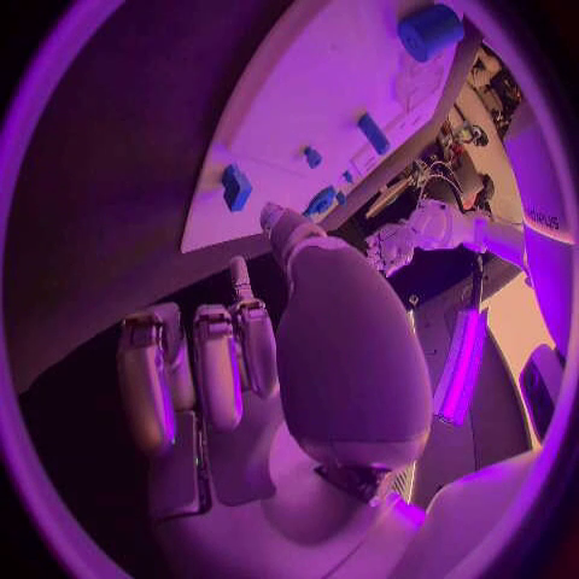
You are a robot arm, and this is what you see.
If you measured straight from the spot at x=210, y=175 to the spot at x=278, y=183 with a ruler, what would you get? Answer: around 89 mm
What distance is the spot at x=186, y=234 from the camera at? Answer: around 145 mm
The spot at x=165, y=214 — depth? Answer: around 111 mm
